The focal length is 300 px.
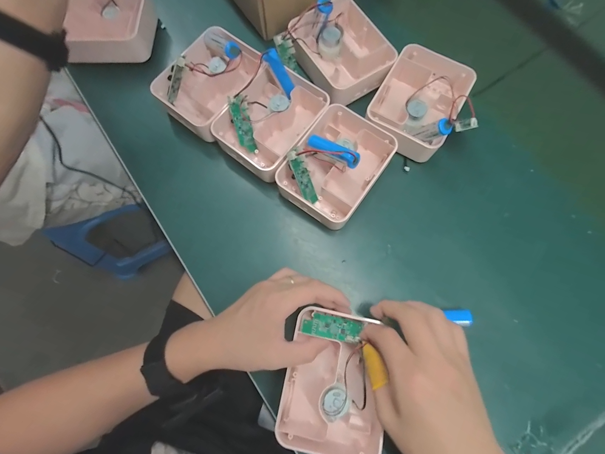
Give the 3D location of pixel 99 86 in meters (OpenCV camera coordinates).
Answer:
(-0.282, -0.195, 0.422)

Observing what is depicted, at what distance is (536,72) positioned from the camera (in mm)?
438

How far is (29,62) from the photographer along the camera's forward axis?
0.879 feet

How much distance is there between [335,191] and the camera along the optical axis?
1.248ft

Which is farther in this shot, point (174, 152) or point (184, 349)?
point (174, 152)

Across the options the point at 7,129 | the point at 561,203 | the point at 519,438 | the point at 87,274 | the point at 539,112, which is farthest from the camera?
the point at 87,274

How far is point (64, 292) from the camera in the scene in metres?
1.019

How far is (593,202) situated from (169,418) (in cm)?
55.4

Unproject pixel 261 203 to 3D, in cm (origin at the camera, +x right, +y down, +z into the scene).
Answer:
(-5.4, -3.1, 39.5)

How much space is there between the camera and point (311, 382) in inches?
12.84

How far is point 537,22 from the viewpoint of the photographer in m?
0.468

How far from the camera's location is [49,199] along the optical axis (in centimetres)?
55.3

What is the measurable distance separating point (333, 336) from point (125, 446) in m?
0.302

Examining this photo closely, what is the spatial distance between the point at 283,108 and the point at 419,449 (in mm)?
363

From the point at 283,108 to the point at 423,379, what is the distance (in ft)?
1.052

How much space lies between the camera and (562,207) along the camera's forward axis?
37.7 cm

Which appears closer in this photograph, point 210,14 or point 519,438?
point 519,438

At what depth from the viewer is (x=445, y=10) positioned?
18.85 inches

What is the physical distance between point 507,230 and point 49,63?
20.73 inches

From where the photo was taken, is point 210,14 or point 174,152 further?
point 210,14

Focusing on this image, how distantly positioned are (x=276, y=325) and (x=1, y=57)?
1.041 feet

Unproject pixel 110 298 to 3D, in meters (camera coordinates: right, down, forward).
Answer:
(-0.661, 0.245, 1.046)

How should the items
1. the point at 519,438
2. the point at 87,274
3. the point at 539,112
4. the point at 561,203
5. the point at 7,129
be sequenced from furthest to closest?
the point at 87,274
the point at 539,112
the point at 561,203
the point at 519,438
the point at 7,129
